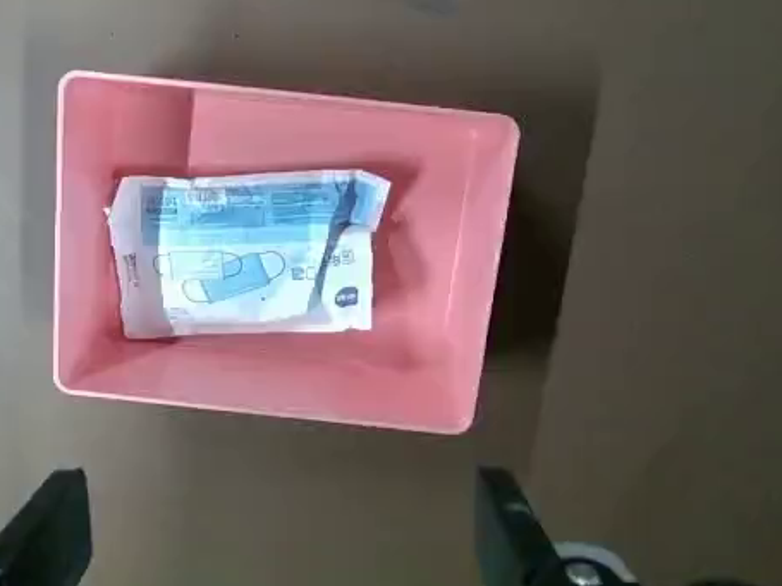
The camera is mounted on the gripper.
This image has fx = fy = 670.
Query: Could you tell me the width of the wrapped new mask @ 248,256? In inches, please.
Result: 5.3 inches
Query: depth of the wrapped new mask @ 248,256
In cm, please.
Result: 55.7 centimetres
